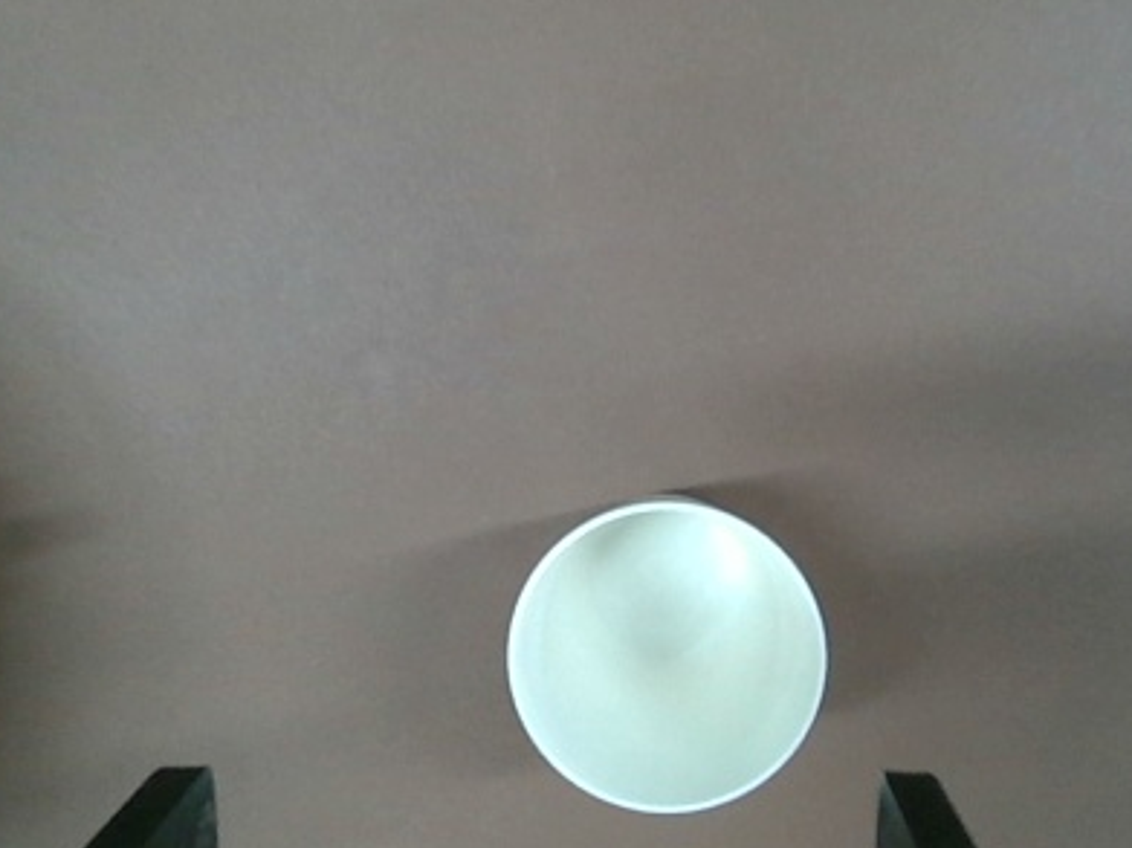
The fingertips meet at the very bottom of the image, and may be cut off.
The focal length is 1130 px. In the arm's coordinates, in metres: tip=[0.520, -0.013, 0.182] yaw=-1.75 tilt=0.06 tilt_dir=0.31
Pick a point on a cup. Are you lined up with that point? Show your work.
Cup: pixel (670, 641)
Where the gripper would land: (601, 600)
Error right in the image ≈ 0.020 m
Error up in the image ≈ -0.016 m
Image right, in the arm's axes = (cos(yaw), sin(yaw)) = (cos(-1.75), sin(-1.75)) = (-0.178, -0.984)
Image up, in the arm's axes = (-sin(yaw), cos(yaw)) = (0.984, -0.178)
Move = error right · image right + error up · image up = 0.020 · (-0.178, -0.984) + (-0.016) · (0.984, -0.178) = (-0.019, -0.017) m
New position = tip + move = (0.520, -0.013) + (-0.019, -0.017) = (0.501, -0.030) m
Length of the move = √((-0.019)² + (-0.017)²) = 0.025 m
Lined up (within 0.02 m)? 0.025 ≥ 0.02, so no
